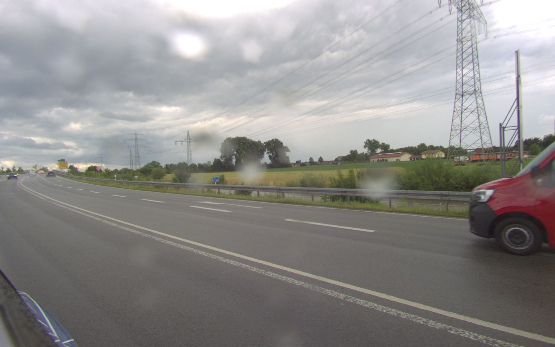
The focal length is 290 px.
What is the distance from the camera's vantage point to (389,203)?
12013mm

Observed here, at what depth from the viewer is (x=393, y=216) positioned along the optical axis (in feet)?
32.2

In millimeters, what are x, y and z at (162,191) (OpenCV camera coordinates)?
(-9530, 1585, 24739)

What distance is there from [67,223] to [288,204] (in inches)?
342

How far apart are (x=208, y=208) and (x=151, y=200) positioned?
6583 millimetres

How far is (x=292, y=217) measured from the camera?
991cm

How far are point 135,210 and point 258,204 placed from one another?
5.49m

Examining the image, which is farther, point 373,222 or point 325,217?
point 325,217

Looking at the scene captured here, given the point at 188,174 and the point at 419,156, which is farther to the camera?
the point at 188,174

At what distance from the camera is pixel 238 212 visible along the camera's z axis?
11.1 m

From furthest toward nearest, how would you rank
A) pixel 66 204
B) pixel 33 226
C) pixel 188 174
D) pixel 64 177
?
pixel 64 177 → pixel 188 174 → pixel 66 204 → pixel 33 226

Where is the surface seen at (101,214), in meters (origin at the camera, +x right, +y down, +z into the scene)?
(-6.65, 1.56, 11.13)

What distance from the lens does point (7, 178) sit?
73.4 meters

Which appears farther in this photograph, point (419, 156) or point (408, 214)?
point (419, 156)

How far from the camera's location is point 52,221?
30.4 feet

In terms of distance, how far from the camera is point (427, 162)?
27140 millimetres

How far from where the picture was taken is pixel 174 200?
16.7m

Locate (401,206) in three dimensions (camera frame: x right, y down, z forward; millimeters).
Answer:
(5482, 1385, 12296)

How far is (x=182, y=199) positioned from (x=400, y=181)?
22.2 meters

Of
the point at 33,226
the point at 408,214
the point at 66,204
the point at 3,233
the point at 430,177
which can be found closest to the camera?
the point at 3,233

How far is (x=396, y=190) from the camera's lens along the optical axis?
37.1 ft

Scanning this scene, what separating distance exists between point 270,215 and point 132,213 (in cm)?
552

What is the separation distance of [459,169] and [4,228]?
101 ft
